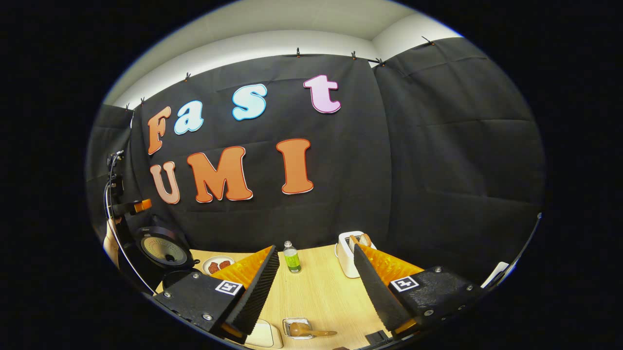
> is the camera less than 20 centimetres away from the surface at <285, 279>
No.
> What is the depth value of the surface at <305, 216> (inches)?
Estimated at 33.5 inches.
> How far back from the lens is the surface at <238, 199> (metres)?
About 0.772 metres.
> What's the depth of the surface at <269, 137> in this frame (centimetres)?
It's 75.1 centimetres away.
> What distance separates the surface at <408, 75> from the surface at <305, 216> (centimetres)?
Roughly 111.0 centimetres.
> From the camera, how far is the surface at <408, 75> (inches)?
Close to 22.6 inches.
